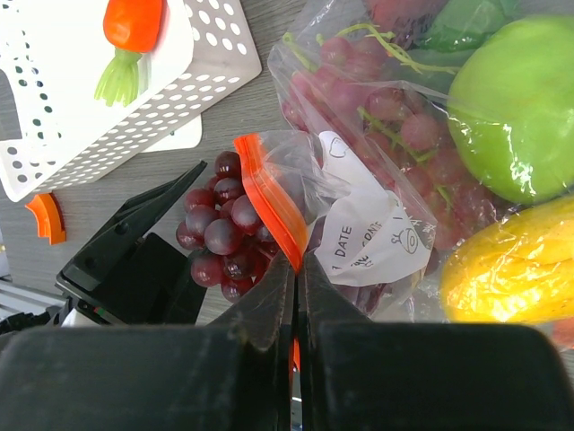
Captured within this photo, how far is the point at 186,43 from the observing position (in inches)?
8.74

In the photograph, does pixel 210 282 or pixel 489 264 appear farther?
pixel 210 282

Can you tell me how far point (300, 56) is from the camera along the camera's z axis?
8.76 inches

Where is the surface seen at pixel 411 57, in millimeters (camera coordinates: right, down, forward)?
(66, -84, 202)

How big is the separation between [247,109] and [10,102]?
10.73 inches

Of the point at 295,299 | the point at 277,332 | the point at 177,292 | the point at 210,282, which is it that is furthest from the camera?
the point at 177,292

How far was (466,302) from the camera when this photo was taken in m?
0.16

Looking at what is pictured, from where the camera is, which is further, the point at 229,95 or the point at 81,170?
the point at 81,170

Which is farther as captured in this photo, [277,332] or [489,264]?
[489,264]

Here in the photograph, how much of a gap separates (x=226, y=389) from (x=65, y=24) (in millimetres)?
502

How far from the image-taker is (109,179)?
17.21 inches

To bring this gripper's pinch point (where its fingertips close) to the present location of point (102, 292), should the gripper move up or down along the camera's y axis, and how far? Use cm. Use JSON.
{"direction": "down", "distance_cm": 3.1}

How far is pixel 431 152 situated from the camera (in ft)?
0.60

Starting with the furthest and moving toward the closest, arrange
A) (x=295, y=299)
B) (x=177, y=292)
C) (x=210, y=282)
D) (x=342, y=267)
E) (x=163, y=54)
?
(x=163, y=54)
(x=177, y=292)
(x=210, y=282)
(x=342, y=267)
(x=295, y=299)

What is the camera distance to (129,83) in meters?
0.35

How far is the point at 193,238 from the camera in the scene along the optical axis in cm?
24.2

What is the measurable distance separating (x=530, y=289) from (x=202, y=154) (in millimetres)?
280

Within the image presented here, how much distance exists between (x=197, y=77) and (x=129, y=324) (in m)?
0.16

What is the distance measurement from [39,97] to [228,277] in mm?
349

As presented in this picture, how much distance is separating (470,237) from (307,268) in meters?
0.09

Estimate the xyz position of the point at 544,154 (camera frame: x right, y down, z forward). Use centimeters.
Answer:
(9.6, -2.3, 13.9)

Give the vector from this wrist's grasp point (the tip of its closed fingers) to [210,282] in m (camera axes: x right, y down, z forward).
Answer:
(-0.050, 0.023, 0.088)

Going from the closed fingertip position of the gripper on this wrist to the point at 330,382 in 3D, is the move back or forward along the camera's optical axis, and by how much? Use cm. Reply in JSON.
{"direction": "back", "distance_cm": 11.6}

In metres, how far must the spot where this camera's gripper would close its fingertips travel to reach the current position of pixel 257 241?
0.09

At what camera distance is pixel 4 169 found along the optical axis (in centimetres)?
39.0

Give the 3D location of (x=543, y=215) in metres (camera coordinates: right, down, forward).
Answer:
(0.098, 0.000, 0.142)

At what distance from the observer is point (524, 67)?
0.14 m
